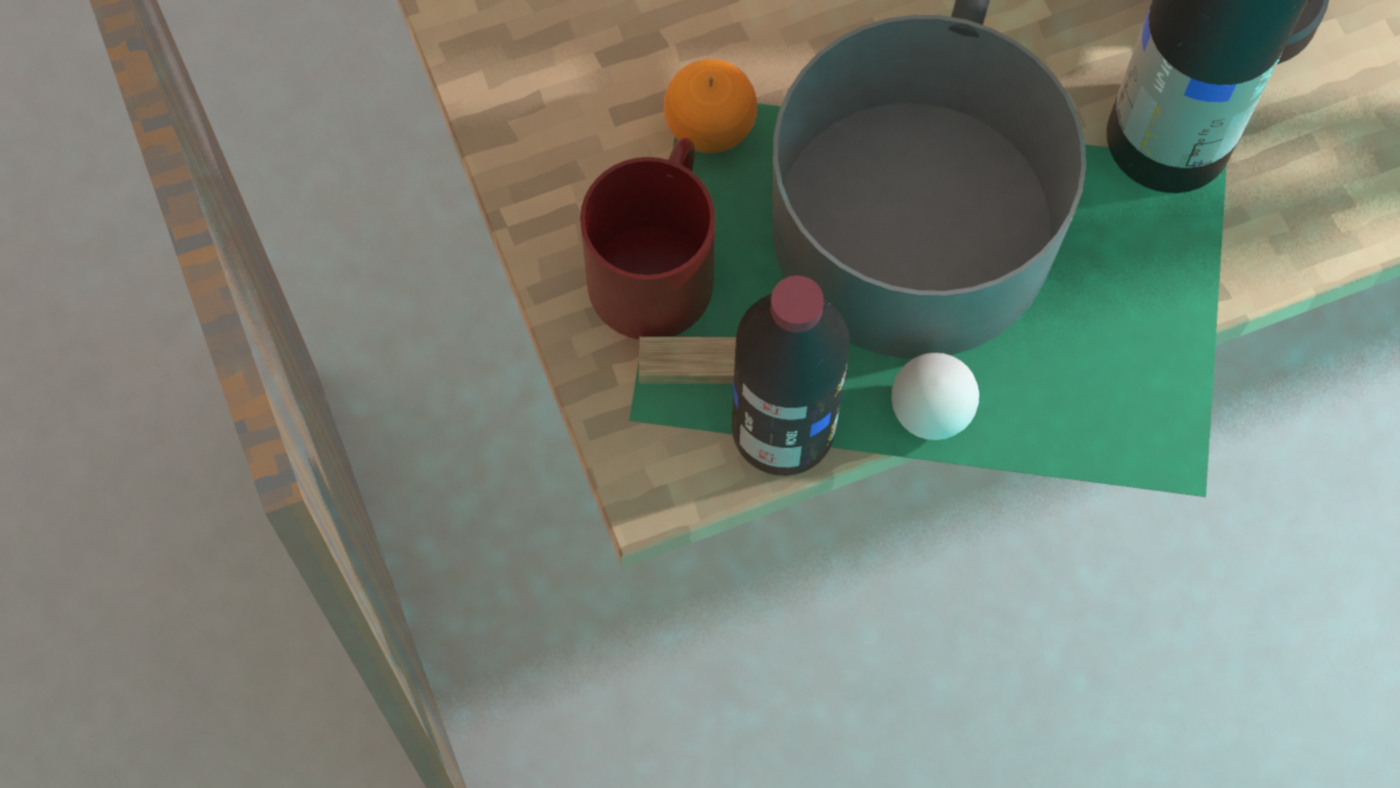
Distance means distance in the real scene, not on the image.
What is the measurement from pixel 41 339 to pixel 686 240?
42.45 inches

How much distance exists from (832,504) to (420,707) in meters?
0.689

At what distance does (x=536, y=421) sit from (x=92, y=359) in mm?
473

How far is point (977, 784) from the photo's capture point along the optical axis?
2.200 m

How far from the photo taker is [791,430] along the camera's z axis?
4.571ft

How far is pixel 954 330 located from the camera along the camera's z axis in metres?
1.461

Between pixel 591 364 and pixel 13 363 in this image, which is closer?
pixel 591 364

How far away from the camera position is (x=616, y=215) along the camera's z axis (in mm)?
1503

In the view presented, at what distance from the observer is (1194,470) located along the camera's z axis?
1.478 metres

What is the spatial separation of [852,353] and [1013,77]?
212mm

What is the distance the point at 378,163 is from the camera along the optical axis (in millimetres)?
2437

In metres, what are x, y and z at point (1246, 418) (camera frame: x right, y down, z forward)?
(0.569, 0.026, 2.336)

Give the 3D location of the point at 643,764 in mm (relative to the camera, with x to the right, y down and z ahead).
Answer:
(-56, 364, 2206)

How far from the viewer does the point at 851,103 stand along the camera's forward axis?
1.550 m

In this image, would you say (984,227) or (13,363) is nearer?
(984,227)

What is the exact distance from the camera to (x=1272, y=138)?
1.566 m
